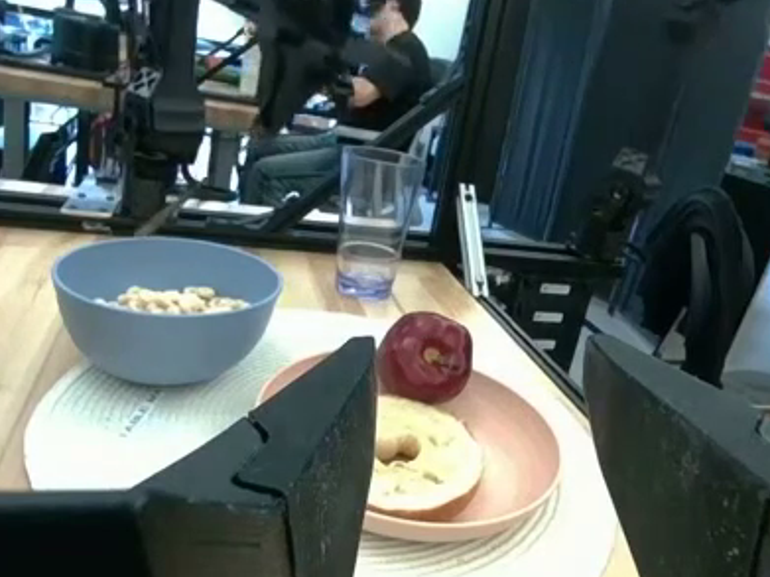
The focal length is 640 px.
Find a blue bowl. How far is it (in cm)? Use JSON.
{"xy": [156, 349], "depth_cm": 39.1}
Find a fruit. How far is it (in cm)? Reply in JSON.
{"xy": [424, 355], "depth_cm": 42.7}
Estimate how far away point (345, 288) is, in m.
0.665
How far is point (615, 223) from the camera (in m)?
0.917
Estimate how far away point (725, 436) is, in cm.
6.9
